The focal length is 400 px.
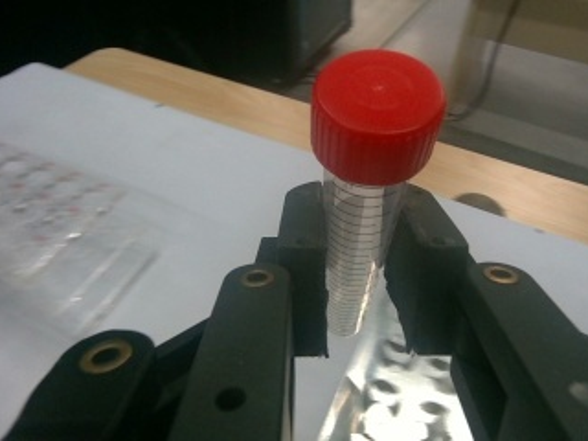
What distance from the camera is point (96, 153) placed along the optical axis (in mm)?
403

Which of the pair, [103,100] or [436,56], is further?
[436,56]

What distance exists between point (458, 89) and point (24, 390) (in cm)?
163.9

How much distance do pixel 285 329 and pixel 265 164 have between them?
0.329 meters

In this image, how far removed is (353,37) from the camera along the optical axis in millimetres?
2066

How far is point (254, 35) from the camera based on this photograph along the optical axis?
1.458 metres

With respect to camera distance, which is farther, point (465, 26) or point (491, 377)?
point (465, 26)

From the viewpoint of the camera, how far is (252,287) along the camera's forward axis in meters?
0.071

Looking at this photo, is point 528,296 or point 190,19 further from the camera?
point 190,19

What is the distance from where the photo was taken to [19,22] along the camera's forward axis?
1062mm

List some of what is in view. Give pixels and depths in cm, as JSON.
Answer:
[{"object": "red-capped tube", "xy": [364, 212], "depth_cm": 7.5}]

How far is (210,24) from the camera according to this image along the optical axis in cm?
142.9

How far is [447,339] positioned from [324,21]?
1845 mm

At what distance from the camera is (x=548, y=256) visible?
0.979 ft

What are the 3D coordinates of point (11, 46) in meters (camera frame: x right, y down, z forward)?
(-0.710, -0.440, 1.066)

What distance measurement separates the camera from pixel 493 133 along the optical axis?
1.513 m

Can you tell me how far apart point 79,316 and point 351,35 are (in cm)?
213.3

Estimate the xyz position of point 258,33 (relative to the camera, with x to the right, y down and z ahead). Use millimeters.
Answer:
(-127, -675, 1454)
